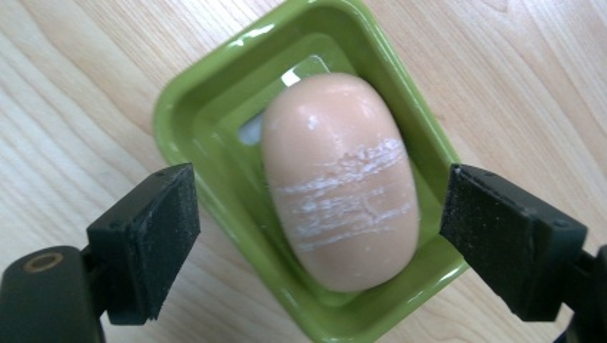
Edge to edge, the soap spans six centimetres.
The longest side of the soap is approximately nine centimetres.
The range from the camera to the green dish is thirteen centimetres.
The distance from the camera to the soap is twelve centimetres.
